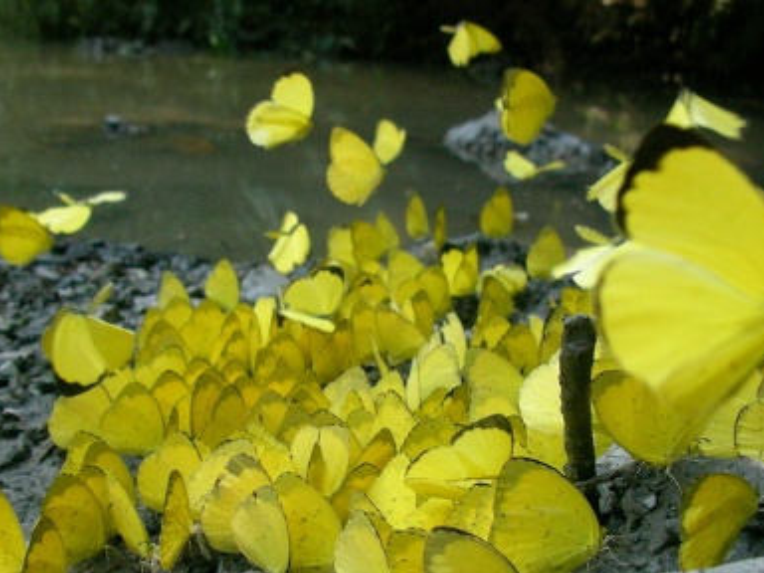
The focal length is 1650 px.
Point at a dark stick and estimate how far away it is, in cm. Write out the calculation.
Location: (577, 402)
Edge pixels: (575, 315), (595, 512)
Apparent span = √((595 - 575)² + (512 - 315)²) = 198 px
Actual span ≈ 6.0 cm
Depth = focal length × actual span / apparent span = 1650 × 6.0 / 198 = 50.0 cm
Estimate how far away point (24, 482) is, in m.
0.668
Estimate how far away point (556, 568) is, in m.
0.495
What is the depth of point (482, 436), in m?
0.522
